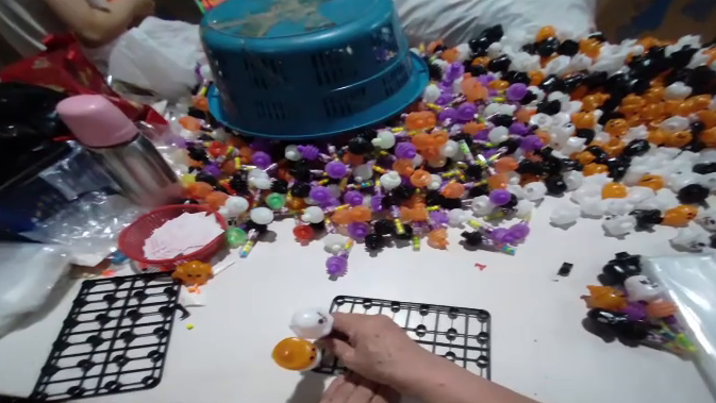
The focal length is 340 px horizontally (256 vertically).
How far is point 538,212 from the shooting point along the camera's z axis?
56.1 centimetres

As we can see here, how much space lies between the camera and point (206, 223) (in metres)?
0.509

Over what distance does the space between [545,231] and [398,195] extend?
0.803ft

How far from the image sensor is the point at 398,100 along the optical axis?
1.986 feet

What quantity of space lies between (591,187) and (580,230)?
114 millimetres

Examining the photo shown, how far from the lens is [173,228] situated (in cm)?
52.7

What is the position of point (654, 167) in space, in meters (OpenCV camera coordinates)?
(0.532, -0.076, 0.612)

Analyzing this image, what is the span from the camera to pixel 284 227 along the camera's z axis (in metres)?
0.554

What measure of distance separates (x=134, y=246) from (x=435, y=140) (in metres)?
0.492

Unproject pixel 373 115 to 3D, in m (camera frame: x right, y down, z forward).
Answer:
(0.026, -0.167, 0.586)

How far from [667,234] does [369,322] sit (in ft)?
1.717

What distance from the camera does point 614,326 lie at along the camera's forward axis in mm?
344

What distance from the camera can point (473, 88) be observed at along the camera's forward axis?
2.043 ft

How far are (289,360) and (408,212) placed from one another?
13.41 inches

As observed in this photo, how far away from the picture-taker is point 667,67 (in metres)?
0.707

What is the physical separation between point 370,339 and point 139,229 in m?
0.414

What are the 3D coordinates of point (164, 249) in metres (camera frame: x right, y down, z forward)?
(-0.277, 0.096, 0.495)

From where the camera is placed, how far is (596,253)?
0.467 m
